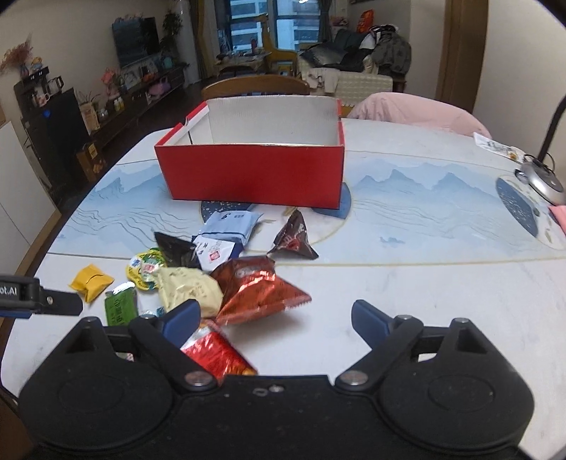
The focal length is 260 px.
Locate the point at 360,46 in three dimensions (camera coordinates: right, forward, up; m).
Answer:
(0.709, 1.725, 1.676)

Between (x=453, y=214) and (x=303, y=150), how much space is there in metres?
0.27

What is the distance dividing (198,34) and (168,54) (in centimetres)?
72.7

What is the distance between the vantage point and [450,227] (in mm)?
347

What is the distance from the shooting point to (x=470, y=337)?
0.07 meters

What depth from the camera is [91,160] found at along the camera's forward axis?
1853 mm

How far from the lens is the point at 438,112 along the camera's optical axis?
0.66 m

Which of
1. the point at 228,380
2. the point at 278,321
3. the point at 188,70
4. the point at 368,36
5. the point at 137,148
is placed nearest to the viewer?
the point at 228,380

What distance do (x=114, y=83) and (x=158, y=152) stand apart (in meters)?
3.26

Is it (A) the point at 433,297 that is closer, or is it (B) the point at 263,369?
(B) the point at 263,369

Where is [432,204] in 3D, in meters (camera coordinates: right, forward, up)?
(0.257, 0.384, 0.061)

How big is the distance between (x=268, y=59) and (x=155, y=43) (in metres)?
1.89

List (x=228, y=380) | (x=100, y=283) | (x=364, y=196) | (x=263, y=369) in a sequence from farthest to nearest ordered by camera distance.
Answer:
(x=364, y=196), (x=100, y=283), (x=263, y=369), (x=228, y=380)

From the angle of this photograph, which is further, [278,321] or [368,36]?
[368,36]

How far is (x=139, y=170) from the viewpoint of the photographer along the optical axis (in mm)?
514

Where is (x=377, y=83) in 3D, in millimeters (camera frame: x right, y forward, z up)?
(744, 1615, 1179)

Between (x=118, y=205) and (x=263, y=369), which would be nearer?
(x=263, y=369)

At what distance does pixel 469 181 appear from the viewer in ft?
1.40

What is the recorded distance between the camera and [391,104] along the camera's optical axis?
724 mm

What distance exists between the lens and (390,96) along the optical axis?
720 millimetres

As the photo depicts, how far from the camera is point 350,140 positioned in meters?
0.54

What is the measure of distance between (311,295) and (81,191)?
95.29 inches

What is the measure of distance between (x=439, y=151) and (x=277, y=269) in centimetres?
48.8
